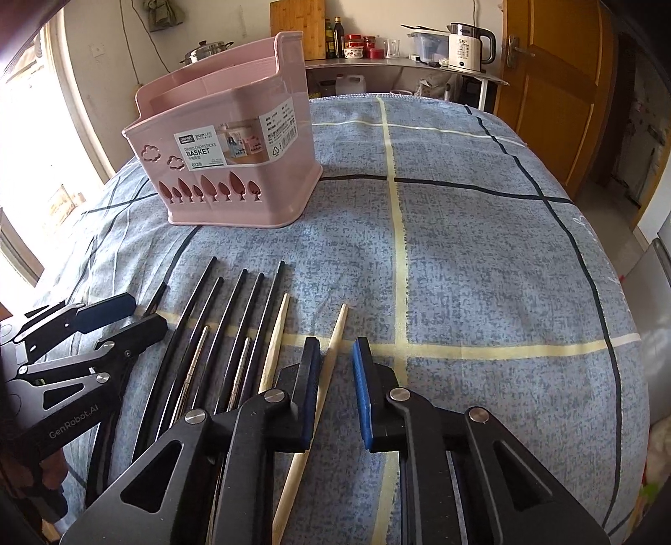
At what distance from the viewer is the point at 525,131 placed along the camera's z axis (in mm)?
895

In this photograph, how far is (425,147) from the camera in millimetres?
250

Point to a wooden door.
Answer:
[545,84]

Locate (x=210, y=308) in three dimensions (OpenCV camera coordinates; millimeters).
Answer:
(-79, 17, 152)

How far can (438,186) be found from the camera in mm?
205

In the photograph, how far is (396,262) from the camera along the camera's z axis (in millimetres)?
157

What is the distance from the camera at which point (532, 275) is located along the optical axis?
5.44 inches

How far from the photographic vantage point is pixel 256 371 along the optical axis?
4.96 inches

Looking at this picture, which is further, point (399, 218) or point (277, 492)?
point (399, 218)

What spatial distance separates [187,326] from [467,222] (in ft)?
0.690

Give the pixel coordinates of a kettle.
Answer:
[466,46]

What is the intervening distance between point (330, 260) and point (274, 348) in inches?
2.56

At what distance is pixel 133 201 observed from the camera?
26.0 centimetres

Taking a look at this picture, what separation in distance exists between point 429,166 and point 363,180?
7.2 centimetres

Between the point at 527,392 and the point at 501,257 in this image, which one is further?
the point at 501,257

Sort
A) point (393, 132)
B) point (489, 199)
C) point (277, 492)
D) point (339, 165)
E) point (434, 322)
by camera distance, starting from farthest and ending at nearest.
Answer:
point (393, 132), point (339, 165), point (489, 199), point (434, 322), point (277, 492)

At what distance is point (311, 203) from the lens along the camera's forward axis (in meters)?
0.202

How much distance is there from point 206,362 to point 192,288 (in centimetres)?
5.9

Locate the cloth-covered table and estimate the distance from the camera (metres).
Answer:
(482,260), 0.151 metres

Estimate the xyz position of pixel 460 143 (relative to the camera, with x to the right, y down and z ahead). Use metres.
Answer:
(0.158, -0.173, 0.261)
